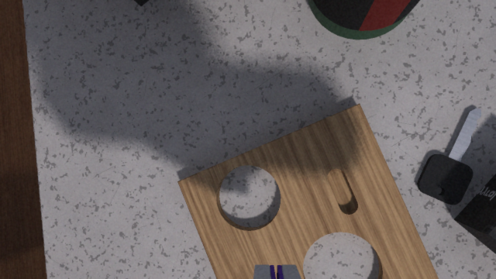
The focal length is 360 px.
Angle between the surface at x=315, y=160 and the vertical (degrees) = 90
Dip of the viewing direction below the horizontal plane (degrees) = 82
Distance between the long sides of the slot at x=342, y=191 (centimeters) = 0.9
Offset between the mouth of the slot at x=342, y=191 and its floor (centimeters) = 0.7
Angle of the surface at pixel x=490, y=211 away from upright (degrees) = 0
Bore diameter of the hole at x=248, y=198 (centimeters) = 3.4
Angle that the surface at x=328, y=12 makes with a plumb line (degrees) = 0
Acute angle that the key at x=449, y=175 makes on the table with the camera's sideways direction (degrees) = 66
